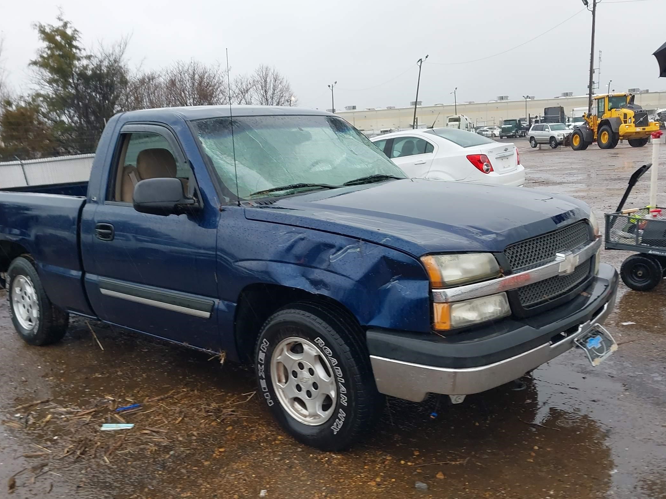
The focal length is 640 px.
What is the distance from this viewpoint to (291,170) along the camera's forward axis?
414cm

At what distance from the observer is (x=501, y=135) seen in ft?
195

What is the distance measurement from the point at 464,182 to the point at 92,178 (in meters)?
2.66

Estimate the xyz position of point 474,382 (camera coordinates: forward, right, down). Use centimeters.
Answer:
(296, 65, 61)

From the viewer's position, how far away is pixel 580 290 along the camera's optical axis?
3.73 metres

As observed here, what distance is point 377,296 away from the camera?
3065mm

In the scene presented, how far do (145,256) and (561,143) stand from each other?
128 ft

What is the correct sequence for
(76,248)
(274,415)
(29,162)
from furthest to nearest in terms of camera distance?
(29,162) > (76,248) > (274,415)

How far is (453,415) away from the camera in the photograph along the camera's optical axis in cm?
392

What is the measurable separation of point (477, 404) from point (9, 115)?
21.5 metres

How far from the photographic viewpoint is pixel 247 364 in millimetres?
4189

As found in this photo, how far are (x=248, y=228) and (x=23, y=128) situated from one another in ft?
68.0

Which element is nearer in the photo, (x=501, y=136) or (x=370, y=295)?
(x=370, y=295)

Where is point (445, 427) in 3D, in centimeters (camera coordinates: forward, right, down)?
(376, 65, 104)

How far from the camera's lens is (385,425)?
3801 mm

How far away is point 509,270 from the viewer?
10.4ft

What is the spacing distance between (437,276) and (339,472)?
3.86ft

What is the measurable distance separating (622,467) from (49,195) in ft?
14.4

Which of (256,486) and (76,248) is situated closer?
(256,486)

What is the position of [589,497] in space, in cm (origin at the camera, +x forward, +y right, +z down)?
(301, 120, 116)

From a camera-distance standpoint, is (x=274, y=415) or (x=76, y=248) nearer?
(x=274, y=415)

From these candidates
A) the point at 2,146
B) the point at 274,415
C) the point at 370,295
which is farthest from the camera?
the point at 2,146

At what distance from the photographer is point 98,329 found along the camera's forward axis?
240 inches
